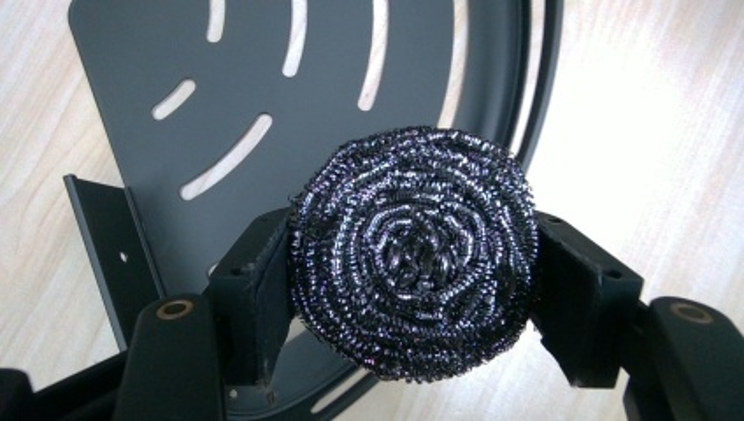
Would a 9.9 centimeters slot accommodate the round steel-wool scourer widthwise? Yes or no? Answer: yes
Distance of the round steel-wool scourer from the lens? [cm] Just the number. Answer: 8
